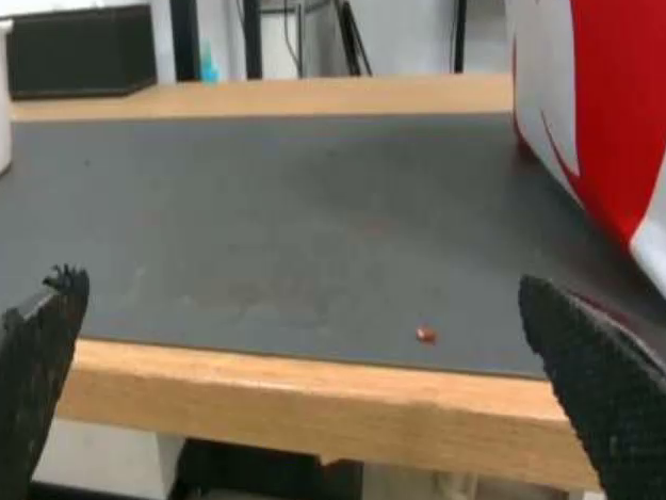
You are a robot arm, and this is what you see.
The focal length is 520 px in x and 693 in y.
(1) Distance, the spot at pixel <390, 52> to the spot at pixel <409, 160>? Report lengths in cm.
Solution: The vector from the spot at pixel <390, 52> to the spot at pixel <409, 160> has a length of 278.8 centimetres.
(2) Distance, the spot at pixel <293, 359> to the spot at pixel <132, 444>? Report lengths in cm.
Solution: The vector from the spot at pixel <293, 359> to the spot at pixel <132, 444> has a length of 102.5 centimetres.
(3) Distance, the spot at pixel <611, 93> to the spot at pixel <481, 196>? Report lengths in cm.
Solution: The vector from the spot at pixel <611, 93> to the spot at pixel <481, 196> has a length of 13.4 centimetres.
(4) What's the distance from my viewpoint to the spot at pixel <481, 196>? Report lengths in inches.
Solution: Along the camera's viewing axis, the spot at pixel <481, 196> is 14.7 inches out.
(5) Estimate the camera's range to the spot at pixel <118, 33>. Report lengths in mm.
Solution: The camera is separated from the spot at pixel <118, 33> by 736 millimetres.
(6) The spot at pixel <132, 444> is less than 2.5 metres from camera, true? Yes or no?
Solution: Yes
